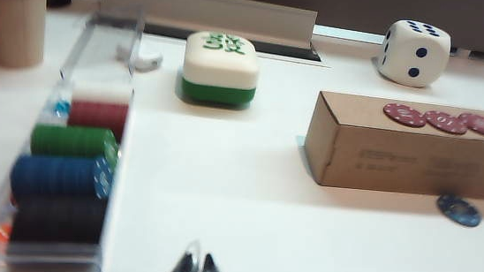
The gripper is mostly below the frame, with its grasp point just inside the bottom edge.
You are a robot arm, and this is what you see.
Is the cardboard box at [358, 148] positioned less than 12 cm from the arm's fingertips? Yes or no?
No.
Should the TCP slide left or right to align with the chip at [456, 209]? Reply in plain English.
The side of the gripper that the chip at [456, 209] is on is the right.
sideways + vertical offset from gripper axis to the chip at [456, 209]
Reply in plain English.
The in-plane displacement from the gripper axis to the chip at [456, 209] amounts to 8.3 in right and 7.2 in down.
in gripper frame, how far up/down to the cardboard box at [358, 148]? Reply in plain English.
The gripper's vertical error to the cardboard box at [358, 148], expressed in its own frame, is 4.9 in down.
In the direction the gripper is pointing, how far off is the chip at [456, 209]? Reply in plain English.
The fingertips would draw level with the chip at [456, 209] after a forward move of 8.6 in.
